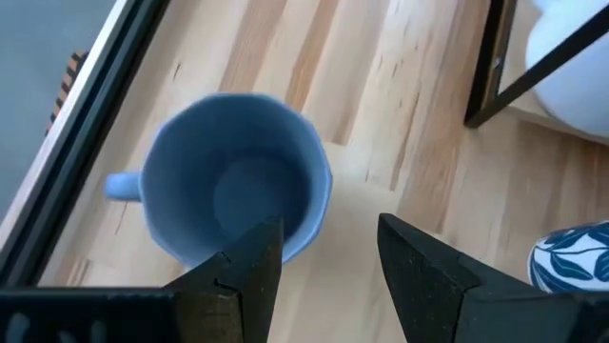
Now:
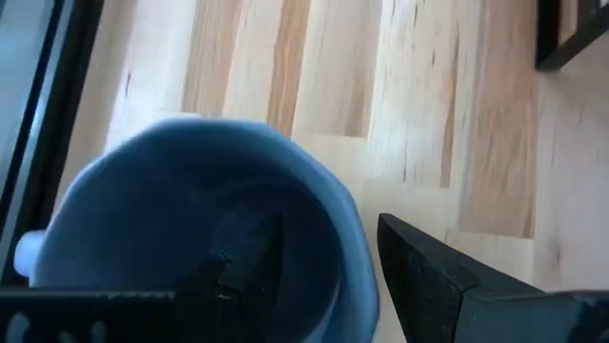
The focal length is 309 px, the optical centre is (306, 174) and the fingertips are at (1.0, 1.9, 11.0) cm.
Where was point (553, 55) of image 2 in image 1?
[473, 118]
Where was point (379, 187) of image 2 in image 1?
[348, 181]
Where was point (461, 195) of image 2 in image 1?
[401, 198]
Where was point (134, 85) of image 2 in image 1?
[182, 72]
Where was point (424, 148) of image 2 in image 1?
[383, 162]
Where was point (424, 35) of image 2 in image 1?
[397, 87]
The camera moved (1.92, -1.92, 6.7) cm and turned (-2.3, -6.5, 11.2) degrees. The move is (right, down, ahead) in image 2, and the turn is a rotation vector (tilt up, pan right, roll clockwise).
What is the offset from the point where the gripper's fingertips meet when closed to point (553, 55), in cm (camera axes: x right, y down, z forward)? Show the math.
Match in image 1: (473, 118)
Lens distortion: small
Corrected for the turn = (473, 118) rotated by (2.3, 6.5, -11.2) degrees = (506, 63)
Parallax in x = 506 - 553 = -47 px
Pixels from centre = 506 - 306 = 200 px
Depth = (focal length * move right - pixels from centre * move ahead) / parallax = (309 * 1.92 - 200 * 6.7) / (-47) = (593.28 - 1340) / (-47) = -746.72 / (-47) = 15.9 cm
Right of the camera ≈ 12.9 cm
Down from the camera ≈ -6.2 cm
Offset = (right, down, depth) - fingertips = (12.9, -6.2, 15.9) - (1.0, 1.9, 11.0) = (11.9, -8.1, 4.9) cm
If I closed now, would that point be between the fingertips? no
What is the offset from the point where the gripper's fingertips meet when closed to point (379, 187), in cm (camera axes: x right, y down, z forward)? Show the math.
Match in image 1: (348, 181)
Lens distortion: small
Corrected for the turn = (348, 181) rotated by (2.3, 6.5, -11.2) degrees = (384, 157)
Parallax in y = 157 - 187 = -30 px
Pixels from centre = 157 - 174 = -17 px
Depth = (focal length * move down - pixels from centre * move ahead) / parallax = (309 * (-1.92) - (-17) * 6.7) / (-30) = (-593.28 - (-113.9)) / (-30) = -479.38 / (-30) = 16.0 cm
Right of the camera = (x - centre x) * depth / focal length = (379 - 306) * 16.0 / 309 = 3.8 cm
Down from the camera = (y - centre y) * depth / focal length = (187 - 174) * 16.0 / 309 = 0.7 cm
Offset = (right, down, depth) - fingertips = (3.8, 0.7, 16.0) - (1.0, 1.9, 11.0) = (2.8, -1.2, 5.0) cm
If I closed now, would that point be between the fingertips? no
